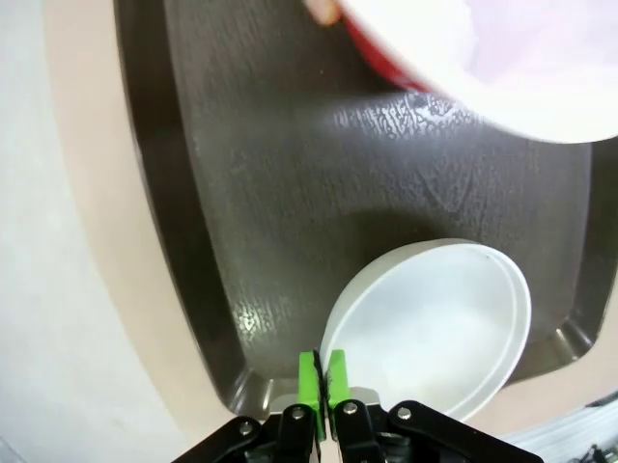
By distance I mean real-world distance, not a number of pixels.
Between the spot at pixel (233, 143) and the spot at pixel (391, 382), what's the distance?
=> approx. 5.8 inches
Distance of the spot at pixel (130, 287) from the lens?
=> approx. 7.1 inches
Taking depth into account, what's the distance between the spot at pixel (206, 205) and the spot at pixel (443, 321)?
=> approx. 5.4 inches
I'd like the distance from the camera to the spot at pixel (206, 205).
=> approx. 7.2 inches
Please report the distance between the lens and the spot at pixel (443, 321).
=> approx. 6.5 inches
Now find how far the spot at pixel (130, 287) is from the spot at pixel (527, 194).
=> approx. 9.6 inches
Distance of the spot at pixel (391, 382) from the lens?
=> approx. 6.7 inches
